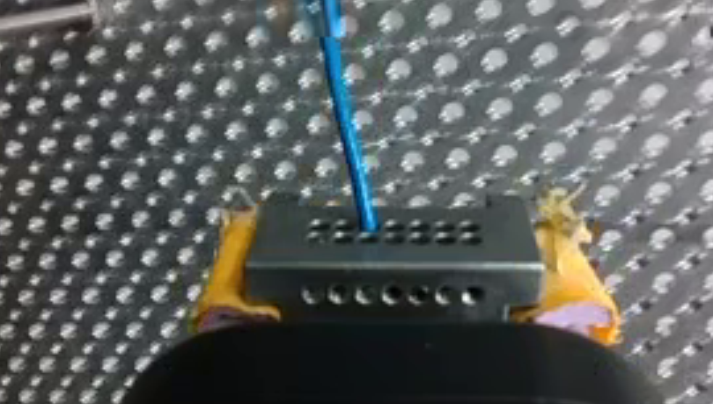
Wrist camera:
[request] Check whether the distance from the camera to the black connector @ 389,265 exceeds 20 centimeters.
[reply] No.
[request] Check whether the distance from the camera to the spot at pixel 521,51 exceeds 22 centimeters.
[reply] Yes.
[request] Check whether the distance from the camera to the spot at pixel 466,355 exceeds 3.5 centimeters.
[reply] Yes.
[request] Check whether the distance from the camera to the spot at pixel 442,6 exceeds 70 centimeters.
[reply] No.
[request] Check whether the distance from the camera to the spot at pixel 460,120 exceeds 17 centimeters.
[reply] Yes.
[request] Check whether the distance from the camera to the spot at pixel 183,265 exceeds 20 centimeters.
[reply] Yes.
